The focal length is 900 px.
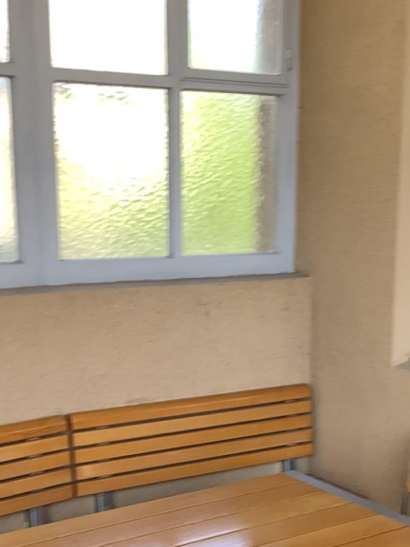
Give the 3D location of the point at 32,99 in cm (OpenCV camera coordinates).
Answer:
(-61, -62, 331)

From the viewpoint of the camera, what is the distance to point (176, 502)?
2600 millimetres

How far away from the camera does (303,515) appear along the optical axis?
8.17 feet

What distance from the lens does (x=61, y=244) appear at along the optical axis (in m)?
3.43

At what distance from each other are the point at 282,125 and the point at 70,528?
80.0 inches

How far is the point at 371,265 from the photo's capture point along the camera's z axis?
345 centimetres

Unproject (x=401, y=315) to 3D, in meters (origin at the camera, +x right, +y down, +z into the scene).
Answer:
(0.73, 0.16, 3.33)

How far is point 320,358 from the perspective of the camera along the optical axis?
375 centimetres

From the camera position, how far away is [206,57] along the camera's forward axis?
3608mm

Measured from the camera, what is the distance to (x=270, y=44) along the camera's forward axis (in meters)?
3.75

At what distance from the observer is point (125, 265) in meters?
3.51

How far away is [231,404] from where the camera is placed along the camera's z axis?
11.8 feet

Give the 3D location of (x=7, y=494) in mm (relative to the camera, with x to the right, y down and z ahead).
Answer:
(-686, 763, 3108)

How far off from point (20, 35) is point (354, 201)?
1.37 m
